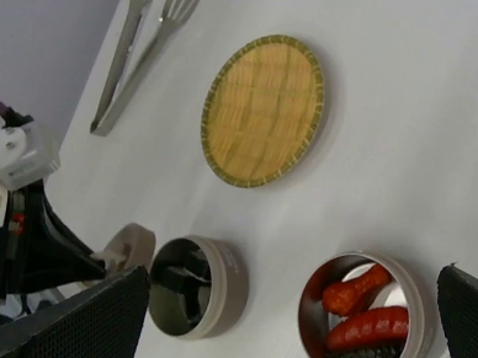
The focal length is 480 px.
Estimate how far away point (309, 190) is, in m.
0.514
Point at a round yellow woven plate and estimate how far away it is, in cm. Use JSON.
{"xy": [265, 100], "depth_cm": 56.1}
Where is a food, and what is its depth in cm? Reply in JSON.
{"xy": [346, 298], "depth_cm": 42.8}
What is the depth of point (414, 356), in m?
0.381
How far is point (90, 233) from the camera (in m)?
0.737
